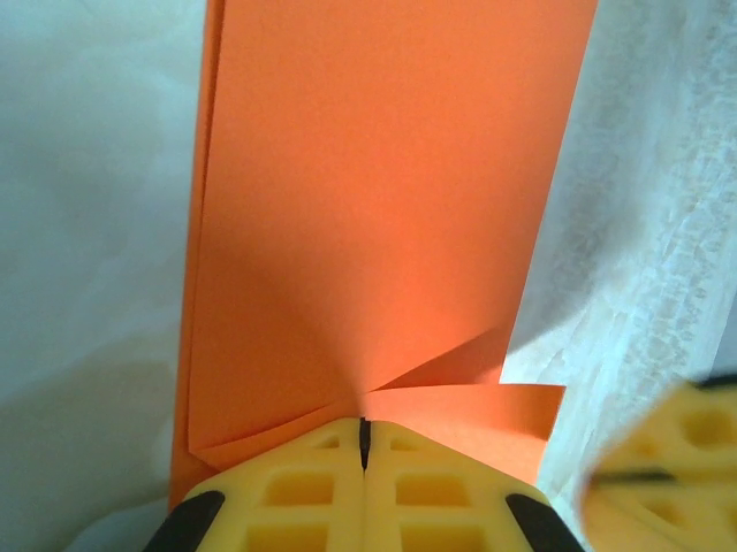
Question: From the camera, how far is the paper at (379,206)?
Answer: About 8.3 cm.

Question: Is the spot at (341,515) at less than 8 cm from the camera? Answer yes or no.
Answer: Yes

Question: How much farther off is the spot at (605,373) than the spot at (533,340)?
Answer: Close to 6.7 cm.

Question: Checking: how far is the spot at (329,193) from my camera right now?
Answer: Roughly 7.4 cm from the viewpoint.

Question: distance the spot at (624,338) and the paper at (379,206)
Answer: Around 19.0 cm.

